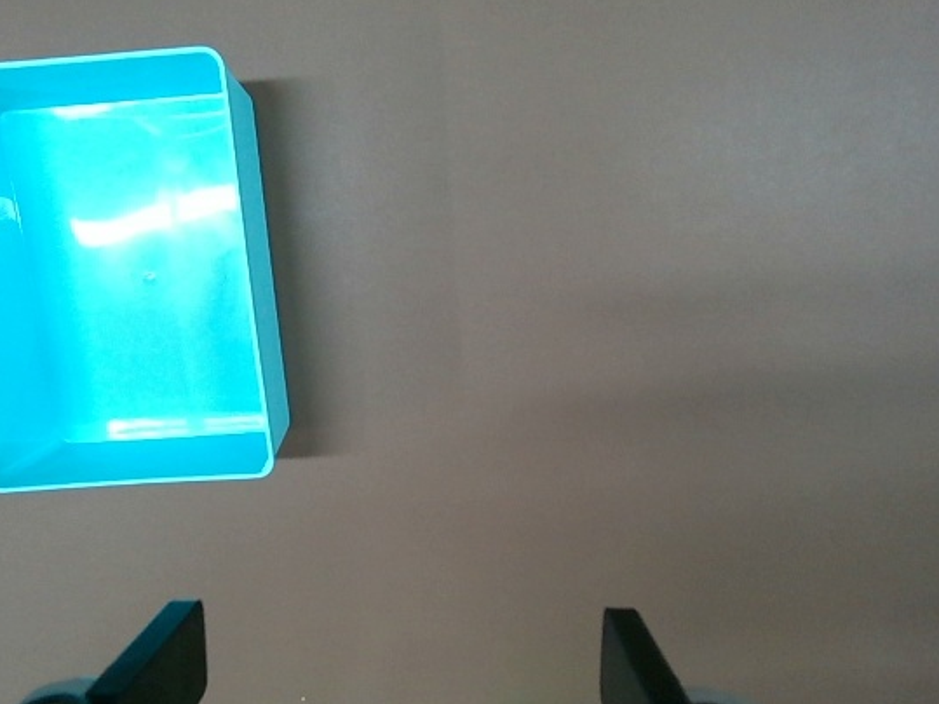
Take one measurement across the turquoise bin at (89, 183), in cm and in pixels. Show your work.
True span ≈ 32.3 cm
Opposite edges: (67, 58), (118, 482)
Span in the image = √((118 − 67)² + (482 − 58)²) = 427 px
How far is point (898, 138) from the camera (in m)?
0.575
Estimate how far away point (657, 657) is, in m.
0.127
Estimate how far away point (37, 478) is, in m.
0.564
